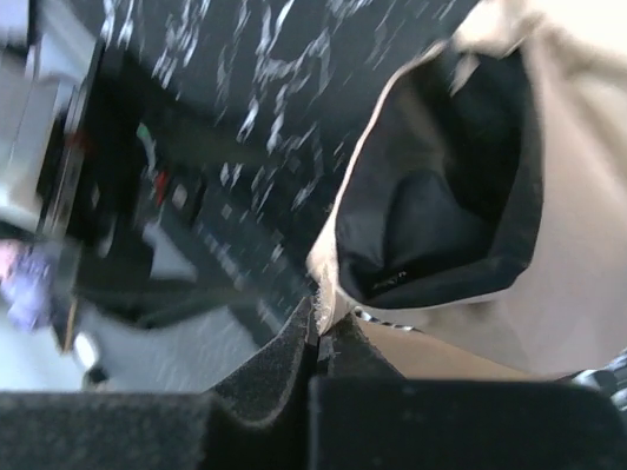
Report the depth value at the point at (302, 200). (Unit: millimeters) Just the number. 440
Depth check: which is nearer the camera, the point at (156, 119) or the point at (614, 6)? point at (614, 6)
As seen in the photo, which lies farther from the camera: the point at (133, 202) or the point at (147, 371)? point at (147, 371)
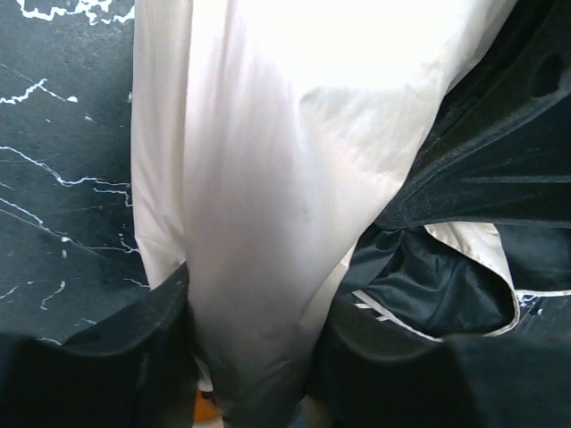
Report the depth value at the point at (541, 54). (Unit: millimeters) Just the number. 86
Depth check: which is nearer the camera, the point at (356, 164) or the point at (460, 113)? point at (356, 164)
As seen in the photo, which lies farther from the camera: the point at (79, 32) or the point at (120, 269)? point at (120, 269)
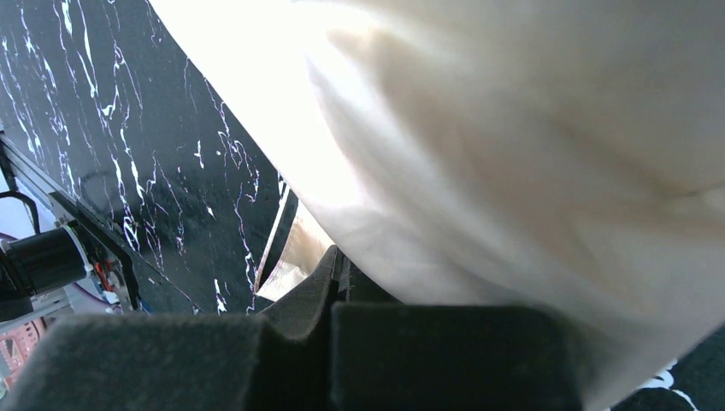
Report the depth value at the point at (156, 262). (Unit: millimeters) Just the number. 306
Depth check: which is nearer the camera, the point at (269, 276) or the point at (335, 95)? point at (335, 95)
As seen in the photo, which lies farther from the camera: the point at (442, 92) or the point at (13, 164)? point at (13, 164)
